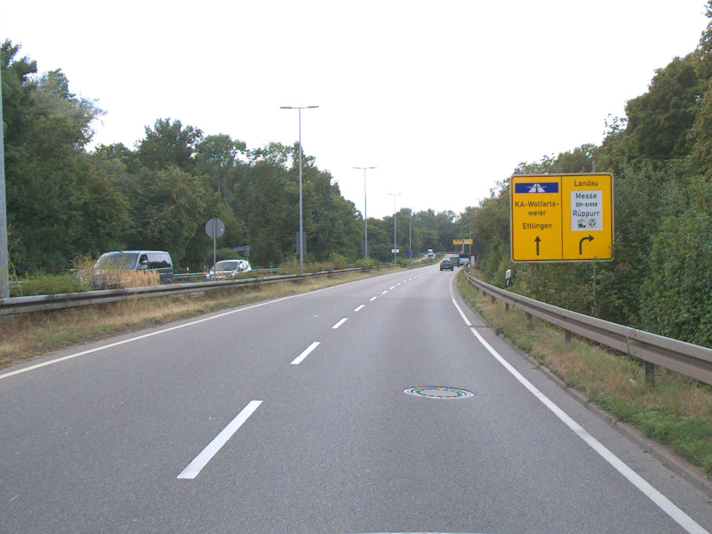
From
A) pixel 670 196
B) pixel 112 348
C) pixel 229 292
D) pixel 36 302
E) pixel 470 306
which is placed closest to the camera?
pixel 112 348

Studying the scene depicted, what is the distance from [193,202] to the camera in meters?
64.1

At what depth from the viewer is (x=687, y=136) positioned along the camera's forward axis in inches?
922

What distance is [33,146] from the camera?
51898 mm

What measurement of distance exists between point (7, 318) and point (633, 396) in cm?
1122

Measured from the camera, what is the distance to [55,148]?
2025 inches

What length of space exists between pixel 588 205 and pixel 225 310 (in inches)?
432

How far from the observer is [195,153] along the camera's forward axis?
72.9 metres

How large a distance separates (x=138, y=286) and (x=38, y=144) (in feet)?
119

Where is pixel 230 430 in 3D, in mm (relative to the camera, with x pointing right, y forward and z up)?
(-1138, 6768, -1421)

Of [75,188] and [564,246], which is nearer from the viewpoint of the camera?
[564,246]

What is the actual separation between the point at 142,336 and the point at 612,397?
33.0ft

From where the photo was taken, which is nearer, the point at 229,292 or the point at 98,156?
the point at 229,292

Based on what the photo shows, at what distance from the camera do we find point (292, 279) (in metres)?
40.1

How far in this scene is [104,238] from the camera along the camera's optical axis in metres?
53.7

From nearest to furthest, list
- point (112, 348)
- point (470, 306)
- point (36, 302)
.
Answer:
point (112, 348)
point (36, 302)
point (470, 306)

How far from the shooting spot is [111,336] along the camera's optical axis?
46.6ft

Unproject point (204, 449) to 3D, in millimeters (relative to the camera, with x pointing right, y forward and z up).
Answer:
(-1243, 6141, -1435)

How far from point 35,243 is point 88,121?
57.7 ft

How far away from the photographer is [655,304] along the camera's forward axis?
53.4 ft

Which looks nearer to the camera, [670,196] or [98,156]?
[670,196]

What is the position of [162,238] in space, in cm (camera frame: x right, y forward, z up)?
(-1685, 6499, 238)

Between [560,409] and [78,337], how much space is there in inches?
347
